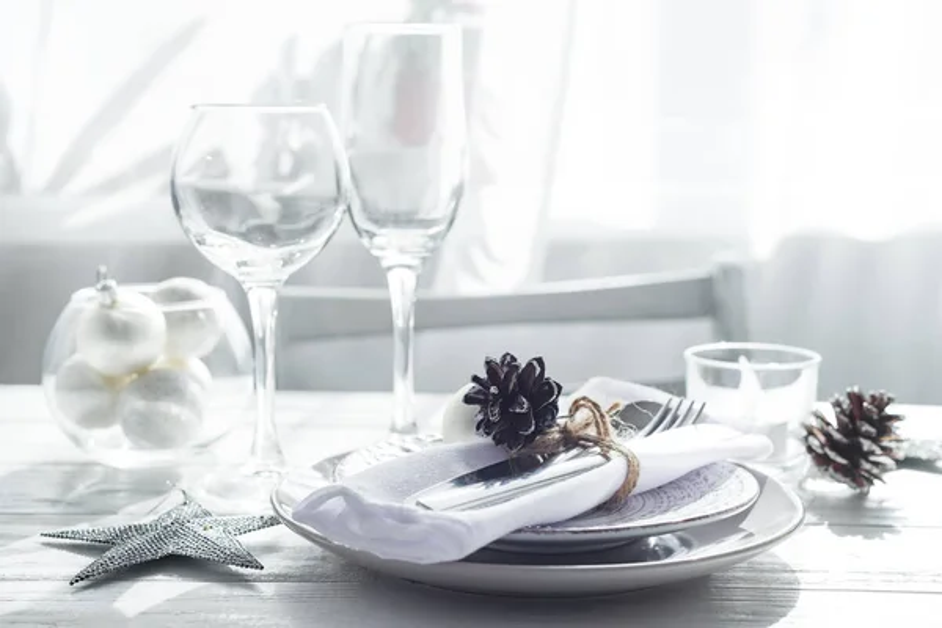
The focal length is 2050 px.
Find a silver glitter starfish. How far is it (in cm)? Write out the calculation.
Pixel: (171, 540)
Edges: (43, 534), (275, 525)
Span in pixels = √((275 - 43)² + (534 - 525)²) = 232 px
Actual span ≈ 12.3 cm
Depth = focal length · actual span / span in pixels = 2050 · 12.3 / 232 = 108.7 cm
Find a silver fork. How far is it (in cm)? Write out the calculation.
Pixel: (545, 470)
Edges: (407, 501), (702, 407)
Span in pixels = √((702 - 407)² + (501 - 407)²) = 310 px
Actual span ≈ 15.7 cm
Depth = focal length · actual span / span in pixels = 2050 · 15.7 / 310 = 103.8 cm
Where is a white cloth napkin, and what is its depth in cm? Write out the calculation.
Pixel: (473, 529)
Edges: (299, 520), (765, 440)
Span in pixels = √((765 - 299)² + (520 - 440)²) = 473 px
Actual span ≈ 23.1 cm
Depth = focal length · actual span / span in pixels = 2050 · 23.1 / 473 = 100.1 cm
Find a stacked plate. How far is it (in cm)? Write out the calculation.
Pixel: (592, 537)
Edges: (277, 514), (790, 533)
Span in pixels = √((790 - 277)² + (533 - 514)²) = 513 px
Actual span ≈ 25.6 cm
Depth = focal length · actual span / span in pixels = 2050 · 25.6 / 513 = 102.3 cm
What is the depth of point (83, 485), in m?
1.255
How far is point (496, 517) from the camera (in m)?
0.972
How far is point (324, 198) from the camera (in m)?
1.186
